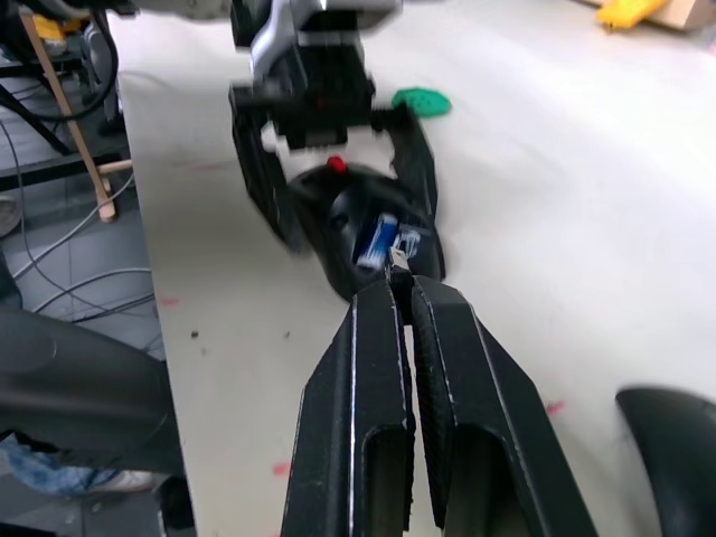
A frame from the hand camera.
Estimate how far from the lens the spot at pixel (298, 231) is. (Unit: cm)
The depth is 21.7 centimeters.
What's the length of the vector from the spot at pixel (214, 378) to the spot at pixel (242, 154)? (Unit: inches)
About 4.2 inches apart.
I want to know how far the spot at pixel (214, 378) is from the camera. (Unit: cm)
It's about 18.2 centimeters away.
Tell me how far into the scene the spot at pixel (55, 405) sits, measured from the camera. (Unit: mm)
Depth: 314 millimeters.
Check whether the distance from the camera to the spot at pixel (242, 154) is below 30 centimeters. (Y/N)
Y
